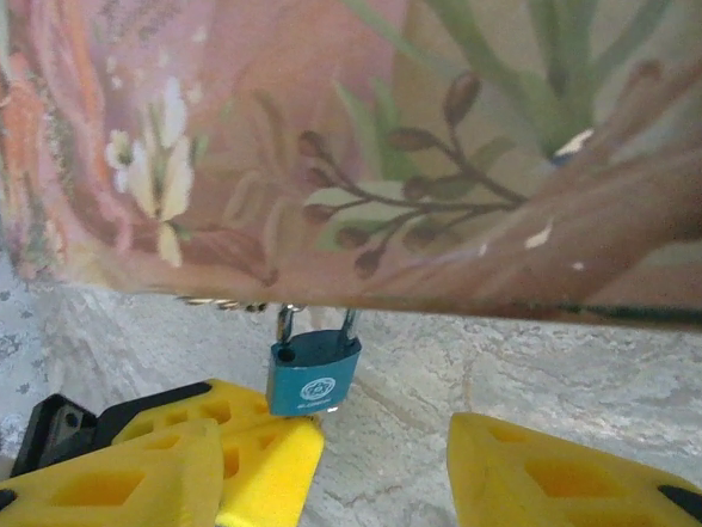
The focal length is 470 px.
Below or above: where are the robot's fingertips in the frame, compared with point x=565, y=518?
above
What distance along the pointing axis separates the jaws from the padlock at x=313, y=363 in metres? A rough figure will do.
0.03 m
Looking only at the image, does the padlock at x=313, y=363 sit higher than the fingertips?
yes
